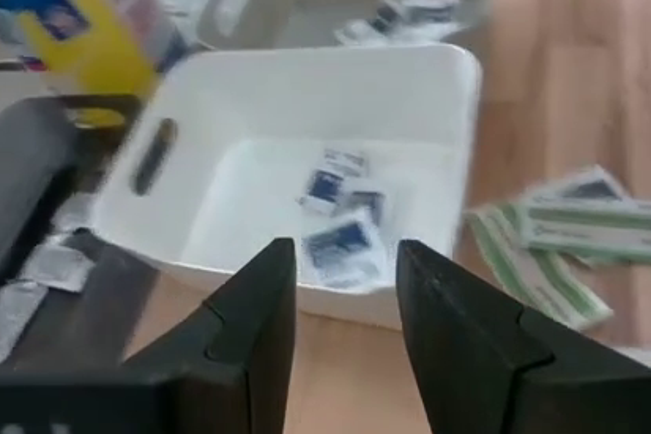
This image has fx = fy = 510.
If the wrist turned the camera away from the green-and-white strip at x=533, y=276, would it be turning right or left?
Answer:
Left.
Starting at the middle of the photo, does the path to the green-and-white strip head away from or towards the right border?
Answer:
Towards.
